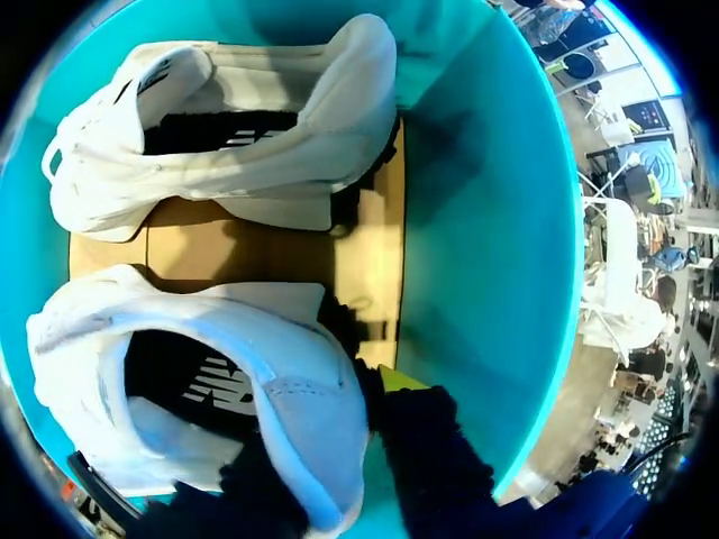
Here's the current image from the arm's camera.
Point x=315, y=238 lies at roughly 166 mm from the camera.
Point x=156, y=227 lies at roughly 136 mm from the camera.
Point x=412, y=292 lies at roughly 165 mm from the camera.
